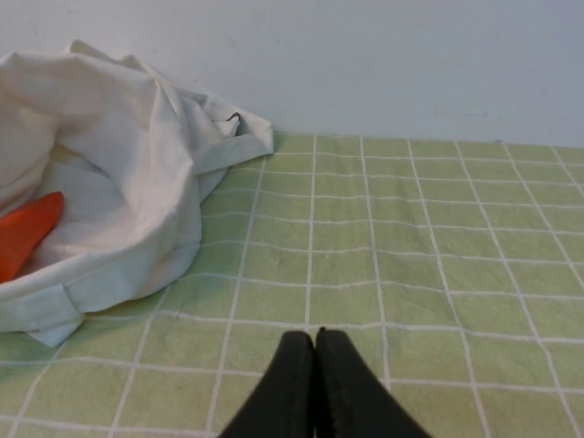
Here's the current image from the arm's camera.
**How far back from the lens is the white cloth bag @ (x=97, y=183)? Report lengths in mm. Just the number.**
453

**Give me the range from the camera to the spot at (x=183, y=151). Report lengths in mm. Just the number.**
403

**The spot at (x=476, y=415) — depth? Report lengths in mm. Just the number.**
290

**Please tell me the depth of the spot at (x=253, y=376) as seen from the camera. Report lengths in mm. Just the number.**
302

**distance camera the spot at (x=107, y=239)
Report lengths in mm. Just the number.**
394

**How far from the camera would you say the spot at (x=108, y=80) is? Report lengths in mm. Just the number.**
410

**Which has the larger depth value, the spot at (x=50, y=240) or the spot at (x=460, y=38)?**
spot at (x=460, y=38)

